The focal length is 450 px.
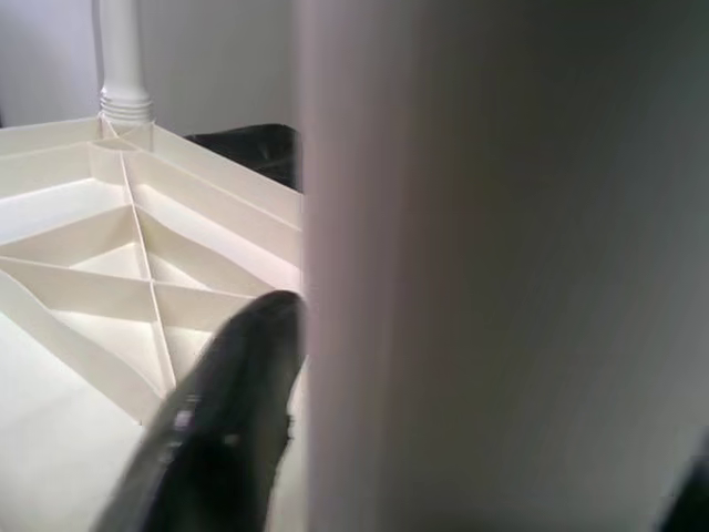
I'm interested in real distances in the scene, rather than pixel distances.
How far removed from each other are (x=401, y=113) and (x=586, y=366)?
4.4 centimetres

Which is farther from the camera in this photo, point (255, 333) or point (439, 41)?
point (255, 333)

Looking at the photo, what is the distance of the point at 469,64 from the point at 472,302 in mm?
31

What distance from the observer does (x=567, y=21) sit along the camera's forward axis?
0.046m

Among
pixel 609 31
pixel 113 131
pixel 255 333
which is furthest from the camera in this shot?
pixel 113 131

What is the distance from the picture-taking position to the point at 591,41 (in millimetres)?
47

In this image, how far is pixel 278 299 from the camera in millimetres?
95

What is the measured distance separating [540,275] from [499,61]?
27 millimetres

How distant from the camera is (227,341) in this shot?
7.6 cm

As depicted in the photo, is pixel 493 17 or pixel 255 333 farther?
pixel 255 333

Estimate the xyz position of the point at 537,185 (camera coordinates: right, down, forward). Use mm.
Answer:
(22, -9, 54)

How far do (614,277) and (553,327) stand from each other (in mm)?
10

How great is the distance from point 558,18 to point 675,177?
2.4 centimetres

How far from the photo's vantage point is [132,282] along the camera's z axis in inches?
10.85

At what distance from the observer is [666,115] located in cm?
5.0

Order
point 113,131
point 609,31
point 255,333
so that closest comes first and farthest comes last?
1. point 609,31
2. point 255,333
3. point 113,131

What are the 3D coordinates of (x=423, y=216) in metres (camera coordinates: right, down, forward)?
(0.010, -0.006, 0.062)

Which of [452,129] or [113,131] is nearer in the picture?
[452,129]

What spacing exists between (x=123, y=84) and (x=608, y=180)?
540 mm

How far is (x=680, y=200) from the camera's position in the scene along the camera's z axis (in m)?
0.054

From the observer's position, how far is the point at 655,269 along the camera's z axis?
5.8cm

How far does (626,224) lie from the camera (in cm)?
5.5

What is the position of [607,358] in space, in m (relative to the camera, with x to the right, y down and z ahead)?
(0.036, 0.014, 0.062)
